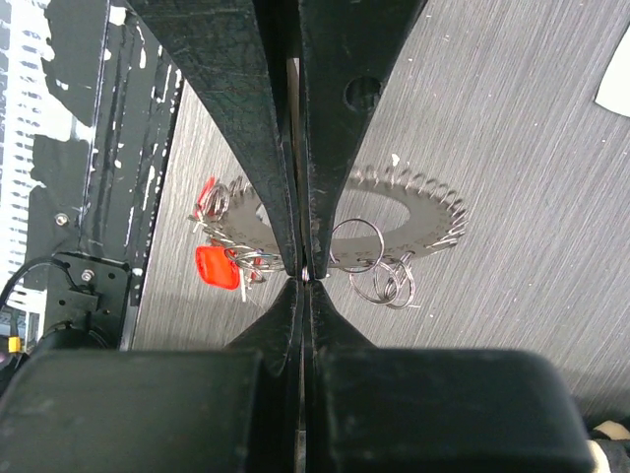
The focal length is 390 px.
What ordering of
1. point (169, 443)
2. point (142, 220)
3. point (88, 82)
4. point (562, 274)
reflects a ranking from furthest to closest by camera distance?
point (562, 274) → point (142, 220) → point (88, 82) → point (169, 443)

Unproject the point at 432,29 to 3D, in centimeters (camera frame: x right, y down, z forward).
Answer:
(10.1, -17.3, 31.4)

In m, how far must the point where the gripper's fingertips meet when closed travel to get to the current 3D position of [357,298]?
0.25

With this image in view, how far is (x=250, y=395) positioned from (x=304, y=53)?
0.06 m

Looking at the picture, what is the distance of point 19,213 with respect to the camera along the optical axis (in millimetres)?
338

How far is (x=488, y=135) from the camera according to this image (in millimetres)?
347

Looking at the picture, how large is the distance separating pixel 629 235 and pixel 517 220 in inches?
4.90

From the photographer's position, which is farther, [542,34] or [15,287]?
[15,287]

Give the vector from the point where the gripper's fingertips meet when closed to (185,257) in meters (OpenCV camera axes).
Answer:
(-0.115, -0.002, 0.217)

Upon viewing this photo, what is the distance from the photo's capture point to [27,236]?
346mm

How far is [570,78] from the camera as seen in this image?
33.5 centimetres

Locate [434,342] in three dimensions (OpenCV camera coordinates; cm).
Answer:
(13.6, 11.0, 42.0)

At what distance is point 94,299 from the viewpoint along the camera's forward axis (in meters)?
0.37

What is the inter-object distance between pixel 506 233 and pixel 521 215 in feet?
0.07

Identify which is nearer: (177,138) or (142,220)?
(177,138)

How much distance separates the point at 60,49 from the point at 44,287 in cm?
21.2

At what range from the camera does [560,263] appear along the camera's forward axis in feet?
1.30

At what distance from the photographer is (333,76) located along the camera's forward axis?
0.08m

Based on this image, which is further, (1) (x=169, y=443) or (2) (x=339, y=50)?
(2) (x=339, y=50)

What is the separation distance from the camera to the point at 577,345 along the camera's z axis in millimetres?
435

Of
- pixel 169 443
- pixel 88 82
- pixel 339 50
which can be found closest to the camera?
pixel 169 443

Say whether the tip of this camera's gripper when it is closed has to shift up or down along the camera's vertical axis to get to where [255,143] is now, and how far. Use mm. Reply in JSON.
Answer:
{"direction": "up", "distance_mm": 42}

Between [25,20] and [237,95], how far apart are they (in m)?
0.32

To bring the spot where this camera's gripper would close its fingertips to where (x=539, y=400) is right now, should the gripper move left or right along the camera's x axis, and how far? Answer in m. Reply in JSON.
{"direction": "right", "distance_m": 0.021}

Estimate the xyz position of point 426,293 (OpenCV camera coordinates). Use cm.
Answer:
(12.1, 5.4, 39.8)

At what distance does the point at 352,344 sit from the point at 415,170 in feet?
0.97

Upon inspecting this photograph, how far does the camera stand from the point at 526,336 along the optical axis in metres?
0.43
